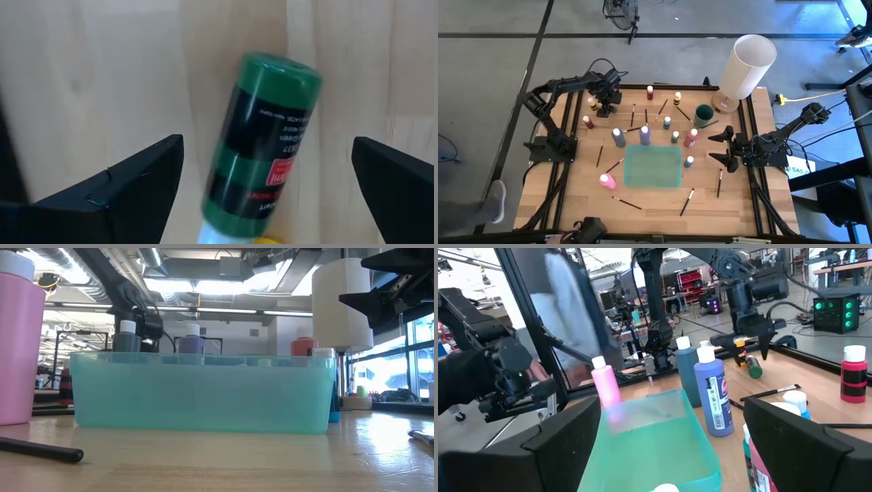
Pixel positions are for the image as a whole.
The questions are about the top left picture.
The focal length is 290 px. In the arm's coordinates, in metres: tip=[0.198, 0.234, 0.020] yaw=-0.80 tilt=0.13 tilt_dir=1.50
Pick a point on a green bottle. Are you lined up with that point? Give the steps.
Green bottle: at (263, 153)
Where the gripper would land: (266, 147)
Gap right in the picture ≈ -0.002 m
Gap up in the picture ≈ -0.002 m
Picture right, in the arm's axes = (cos(yaw), sin(yaw)) = (cos(-0.80), sin(-0.80)) = (0.697, -0.717)
Picture up, in the arm's axes = (-sin(yaw), cos(yaw)) = (0.717, 0.697)
Move = gap right × picture right + gap up × picture up = -0.002 × (0.697, -0.717) + (-0.002) × (0.717, 0.697) = (-0.003, 0.000) m
Goal = tip + move = (0.198, 0.234) + (-0.003, 0.000) = (0.195, 0.234) m
Length of the move = √((-0.003)² + 0.000²) = 0.003 m
Lined up (within 0.02 m)? 0.003 < 0.02, so yes
